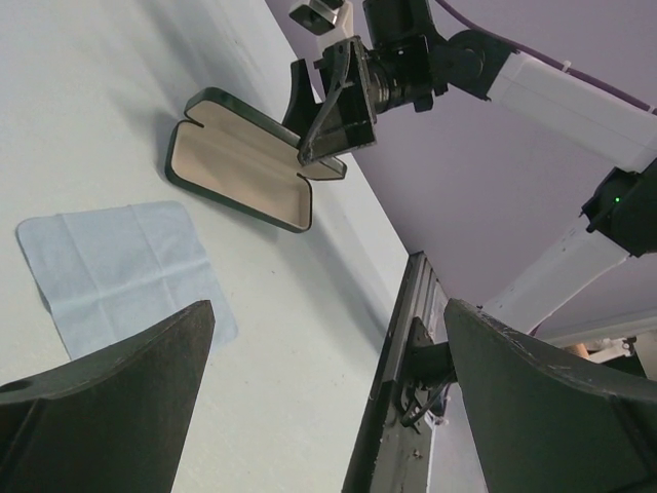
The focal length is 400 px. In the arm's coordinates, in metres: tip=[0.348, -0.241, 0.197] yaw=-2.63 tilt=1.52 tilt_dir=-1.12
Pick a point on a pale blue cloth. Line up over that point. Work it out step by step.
Pale blue cloth: pixel (115, 271)
Where the gripper would land: (83, 387)
Gap right in the picture ~ -0.005 m (as if seen from straight overhead; perspective puts the point's pixel right of the landing spot)
Gap up in the picture ~ 0.081 m
Picture right, in the arm's axes = (cos(yaw), sin(yaw)) = (cos(-2.63), sin(-2.63)) = (-0.872, -0.490)
Picture up, in the arm's axes = (-sin(yaw), cos(yaw)) = (0.490, -0.872)
Move = gap right * picture right + gap up * picture up = -0.005 * (-0.872, -0.490) + 0.081 * (0.490, -0.872) = (0.044, -0.068) m
New position = tip + move = (0.348, -0.241) + (0.044, -0.068) = (0.392, -0.309) m
Length of the move = sqrt(0.044**2 + (-0.068)**2) = 0.081 m
Lined up before moving (within 0.02 m)? 0.081 >= 0.02, so no
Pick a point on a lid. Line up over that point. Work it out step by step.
Lid: pixel (231, 156)
Where the gripper would land: (83, 387)
Gap right in the picture ~ 0.064 m
Gap up in the picture ~ 0.252 m
Picture right, in the arm's axes = (cos(yaw), sin(yaw)) = (cos(-2.63), sin(-2.63)) = (-0.872, -0.490)
Picture up, in the arm's axes = (-sin(yaw), cos(yaw)) = (0.490, -0.872)
Move = gap right * picture right + gap up * picture up = 0.064 * (-0.872, -0.490) + 0.252 * (0.490, -0.872) = (0.068, -0.251) m
New position = tip + move = (0.348, -0.241) + (0.068, -0.251) = (0.416, -0.492) m
Length of the move = sqrt(0.068**2 + (-0.251)**2) = 0.260 m
Lined up before moving (within 0.02 m)? 0.260 >= 0.02, so no
